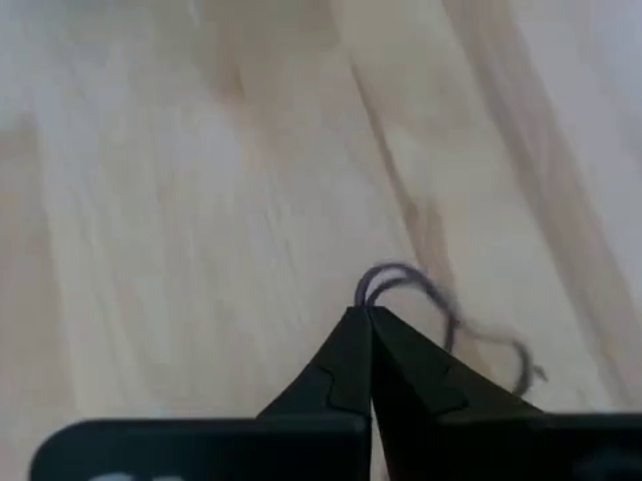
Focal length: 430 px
<question>Depth to point (619, 350), please. Roughly is fine.</question>
<answer>151 mm.</answer>
<question>How much distance separates the camera from point (356, 38)? Roughly is fine.</question>
<answer>190 mm.</answer>
<question>Looking at this photo, is point (625, 285) farther from the camera than point (232, 128)?</question>
<answer>No.</answer>
<question>How far does the camera sit from point (71, 120)? Roughly is fine.</question>
<answer>190 mm.</answer>
<question>Find the distance between point (177, 203) and the camera. Roughly is fine.</question>
<answer>177 mm.</answer>
<question>Point (619, 350) and point (177, 203): distance? Roughly is fine.</question>
<answer>175 mm.</answer>
